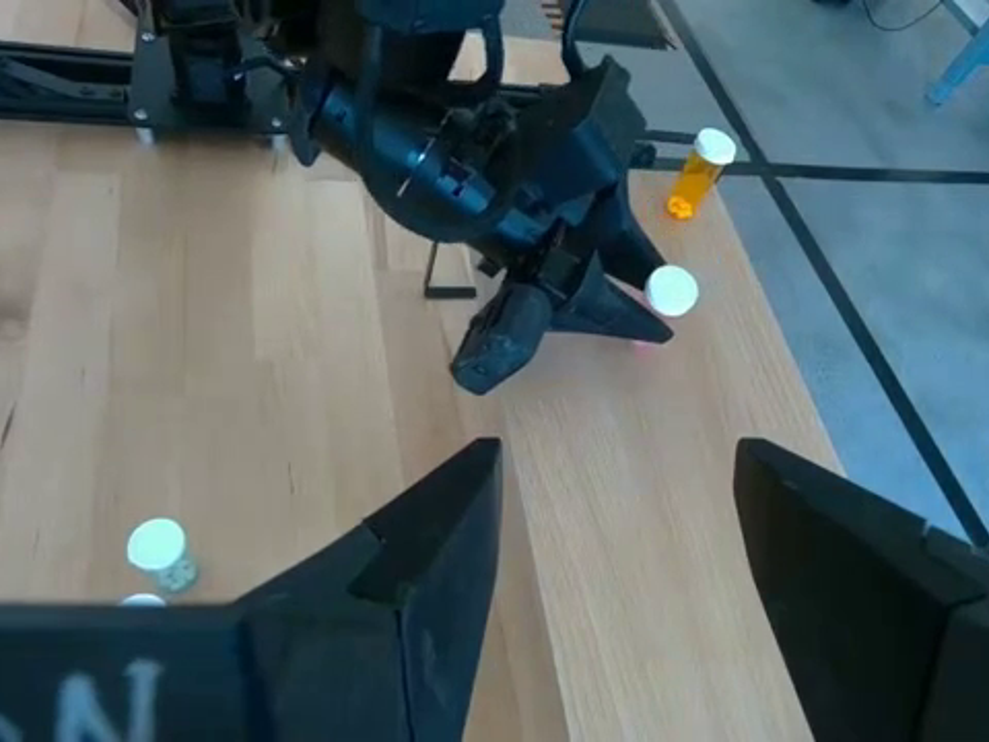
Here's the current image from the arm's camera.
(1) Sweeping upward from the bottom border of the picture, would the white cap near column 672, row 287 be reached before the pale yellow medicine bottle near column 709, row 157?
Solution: yes
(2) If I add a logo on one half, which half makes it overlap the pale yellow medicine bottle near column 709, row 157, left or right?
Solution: right
